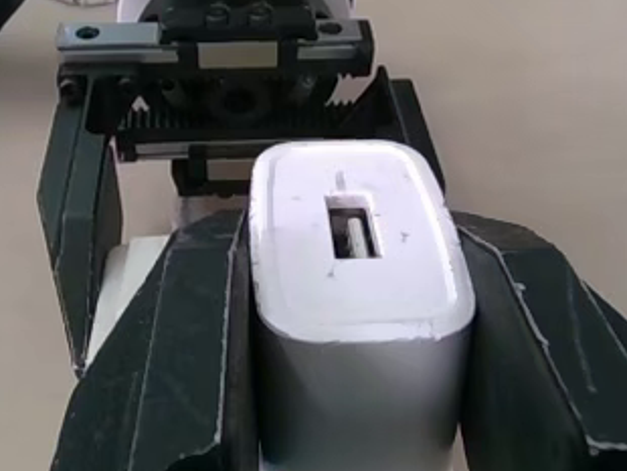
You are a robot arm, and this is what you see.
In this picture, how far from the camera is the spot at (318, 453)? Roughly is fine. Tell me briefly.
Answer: 84 mm.
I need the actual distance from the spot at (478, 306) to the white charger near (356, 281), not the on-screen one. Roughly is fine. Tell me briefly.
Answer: roughly 12 mm
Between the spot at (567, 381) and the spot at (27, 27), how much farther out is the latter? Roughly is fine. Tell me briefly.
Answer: The spot at (27, 27) sits 293 mm further back.
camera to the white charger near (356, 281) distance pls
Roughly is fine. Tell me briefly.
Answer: Maybe 80 mm.
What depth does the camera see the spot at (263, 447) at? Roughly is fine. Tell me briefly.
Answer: 86 mm or so.
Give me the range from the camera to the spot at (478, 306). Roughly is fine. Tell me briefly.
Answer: Around 80 mm.
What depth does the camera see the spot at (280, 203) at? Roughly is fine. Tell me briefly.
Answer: The spot at (280, 203) sits about 91 mm away.
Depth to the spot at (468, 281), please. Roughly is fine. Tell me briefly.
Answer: It's about 81 mm away.
